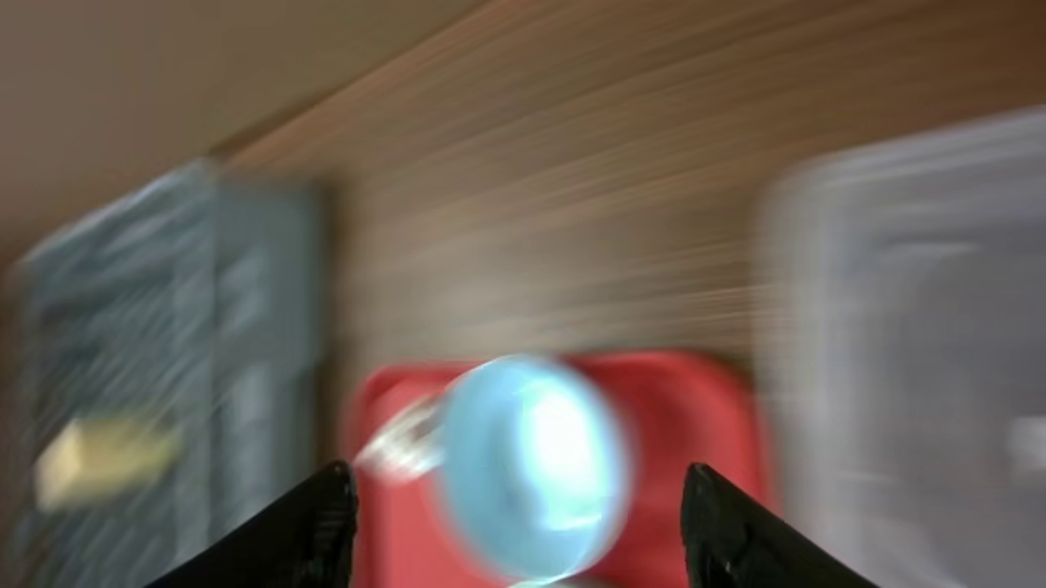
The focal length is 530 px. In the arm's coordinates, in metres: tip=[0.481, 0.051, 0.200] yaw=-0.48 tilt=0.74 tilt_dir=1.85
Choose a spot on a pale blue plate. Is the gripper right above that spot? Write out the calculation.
Pale blue plate: pixel (535, 472)
Where the gripper would land: (737, 390)
Gap right in the picture ~ -0.120 m
Gap up in the picture ~ -0.058 m
Picture right, in the arm's axes = (cos(yaw), sin(yaw)) = (cos(-0.48), sin(-0.48)) = (0.887, -0.462)
Picture up, in the arm's axes = (-sin(yaw), cos(yaw)) = (0.462, 0.887)
Move = gap right * picture right + gap up * picture up = -0.120 * (0.887, -0.462) + (-0.058) * (0.462, 0.887) = (-0.133, 0.004) m
Goal = tip + move = (0.481, 0.051) + (-0.133, 0.004) = (0.348, 0.055) m
Distance to move = sqrt((-0.133)**2 + 0.004**2) = 0.133 m
Lined up (within 0.02 m)? 0.133 >= 0.02, so no
